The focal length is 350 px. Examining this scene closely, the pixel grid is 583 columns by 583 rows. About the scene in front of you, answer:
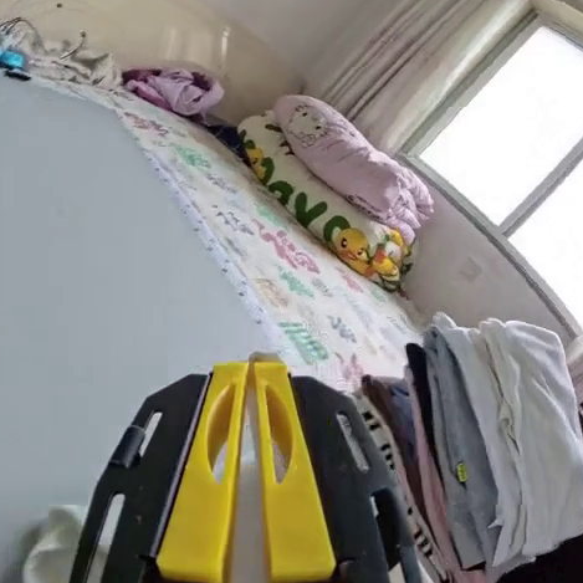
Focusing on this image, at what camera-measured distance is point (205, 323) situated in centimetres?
43.7

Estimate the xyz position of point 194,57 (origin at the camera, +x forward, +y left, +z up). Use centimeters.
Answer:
(167.6, 48.6, 131.6)

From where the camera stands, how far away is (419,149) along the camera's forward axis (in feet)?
6.56

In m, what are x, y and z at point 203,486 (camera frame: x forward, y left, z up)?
(0.068, 0.019, -0.044)

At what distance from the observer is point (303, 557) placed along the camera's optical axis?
0.178 ft

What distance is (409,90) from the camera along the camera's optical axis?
1719 millimetres

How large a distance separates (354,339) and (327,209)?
0.70 metres

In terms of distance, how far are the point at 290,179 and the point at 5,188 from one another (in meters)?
1.16

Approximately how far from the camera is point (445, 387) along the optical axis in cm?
48.5

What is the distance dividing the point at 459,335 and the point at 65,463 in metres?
0.53

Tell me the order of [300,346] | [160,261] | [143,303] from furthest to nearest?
[300,346]
[160,261]
[143,303]

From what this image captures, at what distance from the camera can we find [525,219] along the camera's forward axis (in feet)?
5.40

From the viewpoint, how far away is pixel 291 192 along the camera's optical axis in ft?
4.60

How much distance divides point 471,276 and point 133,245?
1.59 m

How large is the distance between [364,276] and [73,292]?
123.8 cm

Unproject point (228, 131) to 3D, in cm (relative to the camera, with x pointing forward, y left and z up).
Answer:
(168.8, 30.2, 82.8)

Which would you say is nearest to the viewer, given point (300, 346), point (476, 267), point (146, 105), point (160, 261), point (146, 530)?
point (146, 530)

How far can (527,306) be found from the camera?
1.44 m

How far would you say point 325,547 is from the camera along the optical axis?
0.06 m

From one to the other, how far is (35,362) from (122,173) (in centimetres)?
52.1

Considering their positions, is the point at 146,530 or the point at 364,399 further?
the point at 364,399

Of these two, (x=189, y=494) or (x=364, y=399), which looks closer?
(x=189, y=494)

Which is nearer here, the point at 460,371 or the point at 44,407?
the point at 44,407
